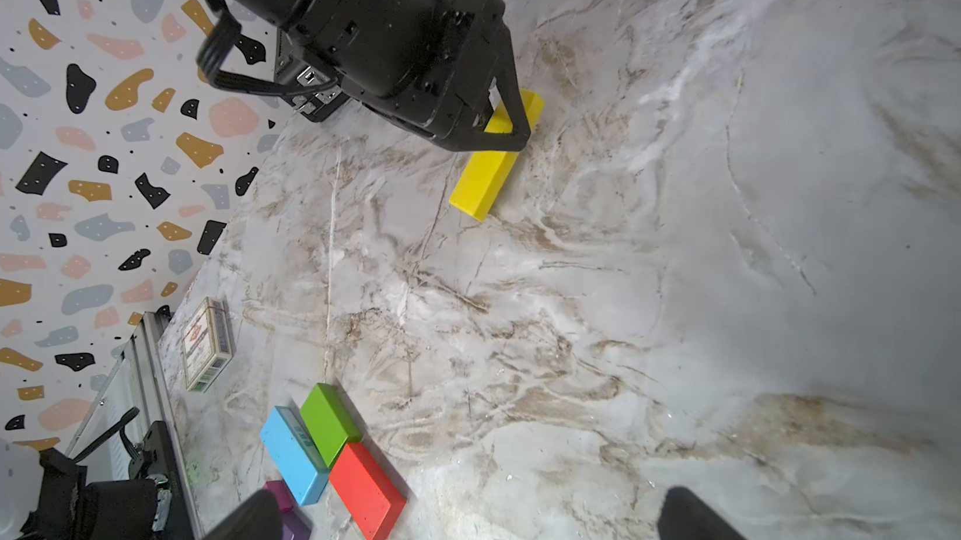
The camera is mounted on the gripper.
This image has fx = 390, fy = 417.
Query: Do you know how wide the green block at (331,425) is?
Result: Around 0.035 metres across.
